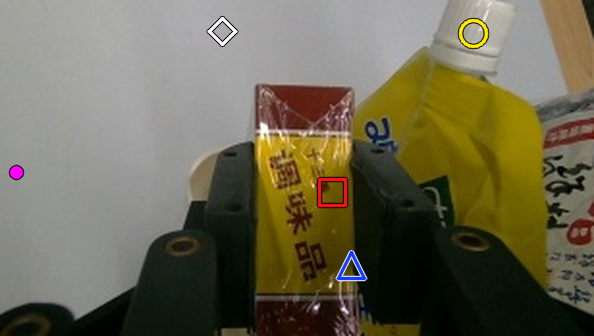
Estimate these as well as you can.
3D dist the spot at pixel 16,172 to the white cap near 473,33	27.1 centimetres
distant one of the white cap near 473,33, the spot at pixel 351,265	the white cap near 473,33
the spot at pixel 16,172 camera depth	25.7 centimetres
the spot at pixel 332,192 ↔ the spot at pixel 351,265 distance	1.7 centimetres
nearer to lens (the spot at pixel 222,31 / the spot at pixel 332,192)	the spot at pixel 332,192
